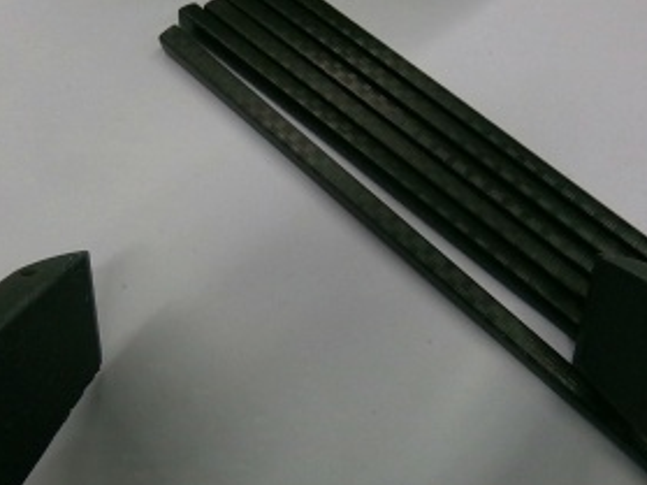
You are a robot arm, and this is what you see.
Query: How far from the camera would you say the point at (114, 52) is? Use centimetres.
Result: ~13.1 centimetres
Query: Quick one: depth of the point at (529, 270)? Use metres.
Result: ~0.105 metres
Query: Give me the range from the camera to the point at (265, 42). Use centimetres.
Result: ~12.7 centimetres
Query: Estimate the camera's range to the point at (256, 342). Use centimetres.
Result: ~10.0 centimetres
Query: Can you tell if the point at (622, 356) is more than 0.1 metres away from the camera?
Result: No
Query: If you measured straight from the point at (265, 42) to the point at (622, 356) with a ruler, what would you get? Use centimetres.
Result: ~10.3 centimetres
